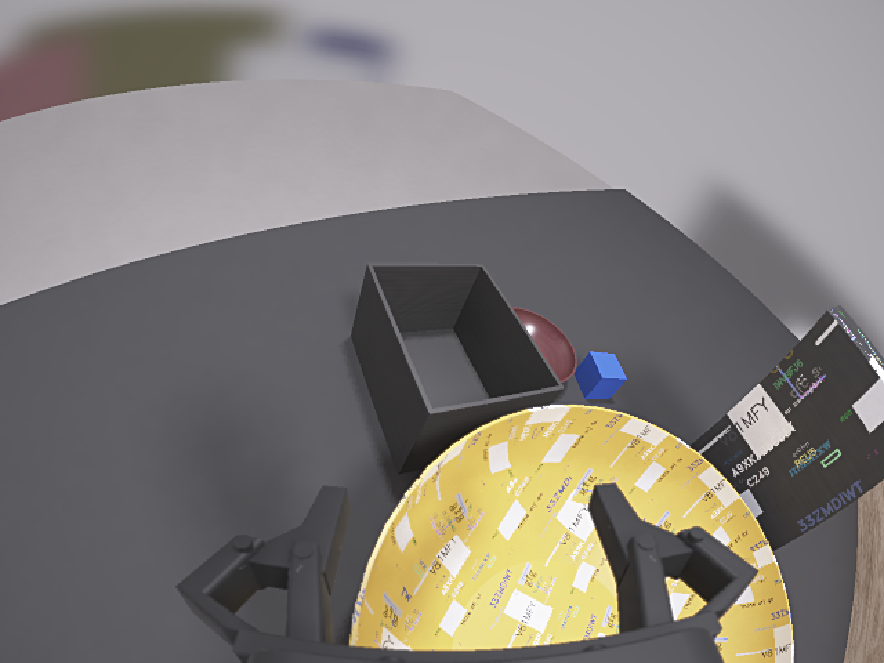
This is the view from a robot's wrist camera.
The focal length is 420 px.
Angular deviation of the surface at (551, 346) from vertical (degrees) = 47
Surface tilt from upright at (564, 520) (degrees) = 51
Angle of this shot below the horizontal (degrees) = 41
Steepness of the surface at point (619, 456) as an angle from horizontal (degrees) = 67
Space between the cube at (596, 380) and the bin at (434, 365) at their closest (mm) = 86
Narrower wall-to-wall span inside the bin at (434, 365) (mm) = 81
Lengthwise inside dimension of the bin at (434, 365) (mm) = 107
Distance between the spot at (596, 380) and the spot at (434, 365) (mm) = 130
